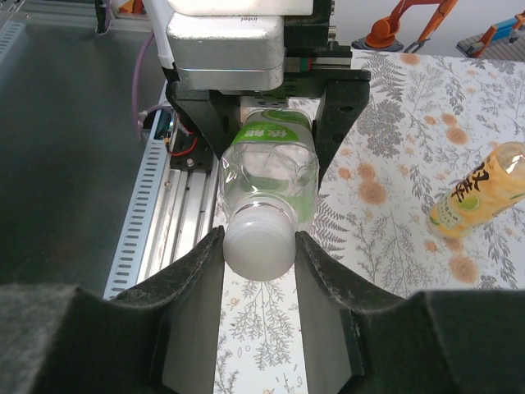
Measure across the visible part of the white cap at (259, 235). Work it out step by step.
Actual size ≈ 3.3 cm
Endpoints: (259, 205), (259, 280)
Size in the image = 280 - 205 = 75 px
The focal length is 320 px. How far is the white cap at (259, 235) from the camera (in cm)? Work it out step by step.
Depth = focal length × actual size / size in the image = 320 × 3.3 / 75 = 14.1 cm
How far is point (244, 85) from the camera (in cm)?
14.8
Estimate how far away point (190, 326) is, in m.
0.076
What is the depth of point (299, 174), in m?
0.177
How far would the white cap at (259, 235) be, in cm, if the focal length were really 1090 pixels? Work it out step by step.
Depth = focal length × actual size / size in the image = 1090 × 3.3 / 75 = 48.0 cm
